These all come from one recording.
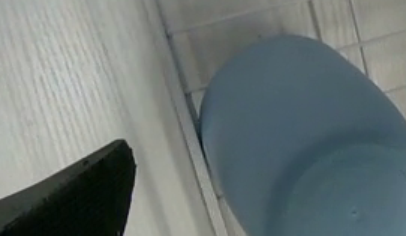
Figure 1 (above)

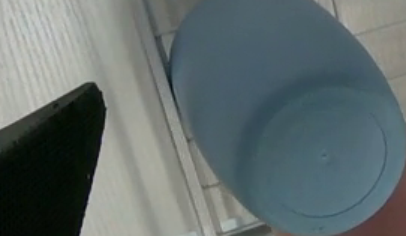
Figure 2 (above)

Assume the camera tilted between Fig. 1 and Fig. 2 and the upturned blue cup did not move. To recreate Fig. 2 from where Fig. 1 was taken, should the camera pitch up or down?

Down

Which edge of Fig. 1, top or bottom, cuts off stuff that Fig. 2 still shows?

Bottom

